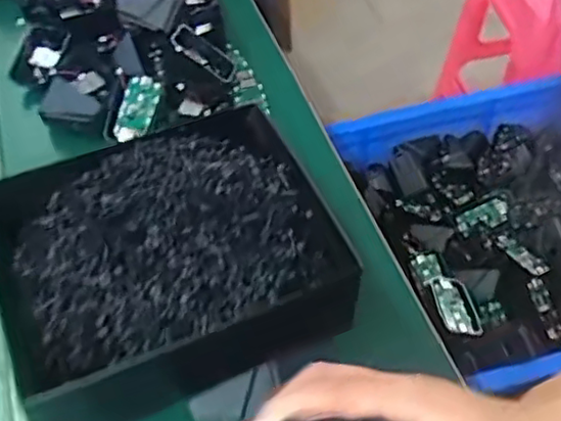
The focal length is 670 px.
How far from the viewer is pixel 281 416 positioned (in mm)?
291

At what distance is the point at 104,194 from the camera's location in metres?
0.47

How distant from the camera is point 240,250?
45.4cm

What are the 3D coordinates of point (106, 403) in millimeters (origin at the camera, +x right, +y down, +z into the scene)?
(-109, 121, 421)

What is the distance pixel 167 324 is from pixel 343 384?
0.15m

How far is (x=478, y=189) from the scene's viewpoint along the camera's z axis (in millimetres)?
893

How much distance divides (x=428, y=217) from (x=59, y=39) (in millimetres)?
501

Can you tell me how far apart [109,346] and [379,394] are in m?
0.20

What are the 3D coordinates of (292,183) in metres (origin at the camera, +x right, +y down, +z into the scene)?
(0.009, -0.021, 0.511)

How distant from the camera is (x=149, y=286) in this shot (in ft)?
1.45

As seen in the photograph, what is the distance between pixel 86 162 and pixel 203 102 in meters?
0.16

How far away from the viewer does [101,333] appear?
42.8cm

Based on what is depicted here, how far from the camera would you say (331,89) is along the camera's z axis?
1558mm

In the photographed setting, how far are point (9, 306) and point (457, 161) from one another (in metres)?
0.63

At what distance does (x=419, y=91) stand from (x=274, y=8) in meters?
0.43

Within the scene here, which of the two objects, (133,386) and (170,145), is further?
(170,145)

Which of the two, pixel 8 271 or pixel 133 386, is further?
pixel 8 271

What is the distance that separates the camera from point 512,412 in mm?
309

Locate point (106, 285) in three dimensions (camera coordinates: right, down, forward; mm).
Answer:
(-113, 49, 435)

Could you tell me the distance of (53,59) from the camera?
671 mm

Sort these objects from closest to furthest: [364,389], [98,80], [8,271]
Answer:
[364,389] < [8,271] < [98,80]

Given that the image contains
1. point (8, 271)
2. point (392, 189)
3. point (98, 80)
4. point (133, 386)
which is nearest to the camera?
point (133, 386)

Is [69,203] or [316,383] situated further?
[69,203]
